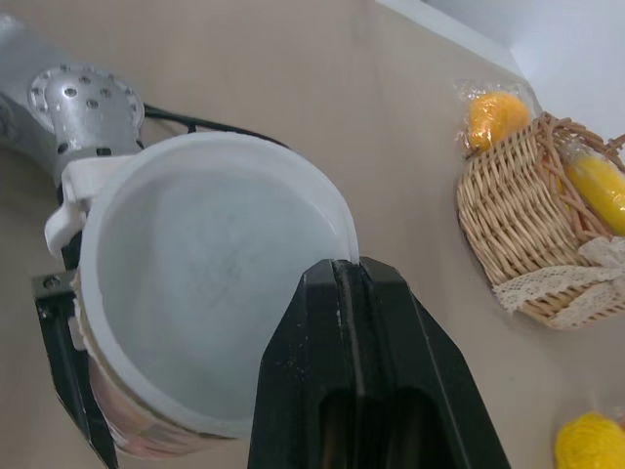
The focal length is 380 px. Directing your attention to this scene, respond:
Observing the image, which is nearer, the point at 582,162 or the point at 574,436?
the point at 574,436

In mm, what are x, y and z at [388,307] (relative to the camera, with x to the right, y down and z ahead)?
(13, 13, 69)

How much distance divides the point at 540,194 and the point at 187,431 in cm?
33.5

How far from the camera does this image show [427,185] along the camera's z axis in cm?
40.7

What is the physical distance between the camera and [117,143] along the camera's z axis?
0.20 meters

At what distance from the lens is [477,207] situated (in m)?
0.37

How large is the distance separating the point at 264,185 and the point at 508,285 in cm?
30.6

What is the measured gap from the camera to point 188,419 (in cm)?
7.4

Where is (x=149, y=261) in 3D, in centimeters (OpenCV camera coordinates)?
(-4.0, 0.6, 9.3)

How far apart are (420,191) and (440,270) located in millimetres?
90

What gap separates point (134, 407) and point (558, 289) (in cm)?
33.9

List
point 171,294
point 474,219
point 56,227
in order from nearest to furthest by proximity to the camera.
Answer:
point 171,294 < point 56,227 < point 474,219

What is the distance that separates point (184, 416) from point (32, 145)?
8.32 inches

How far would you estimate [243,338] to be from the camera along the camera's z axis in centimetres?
9.8

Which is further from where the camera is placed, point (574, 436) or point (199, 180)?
point (574, 436)

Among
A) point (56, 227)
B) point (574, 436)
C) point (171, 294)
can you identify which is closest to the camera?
point (171, 294)

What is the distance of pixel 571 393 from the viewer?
1.112ft

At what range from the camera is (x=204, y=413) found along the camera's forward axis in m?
0.08

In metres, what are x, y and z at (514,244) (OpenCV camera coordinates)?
(0.177, 0.008, 0.341)

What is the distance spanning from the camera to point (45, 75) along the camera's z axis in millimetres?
202

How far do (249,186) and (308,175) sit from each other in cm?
1.6

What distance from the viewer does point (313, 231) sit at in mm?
108

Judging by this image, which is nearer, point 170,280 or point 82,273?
point 82,273
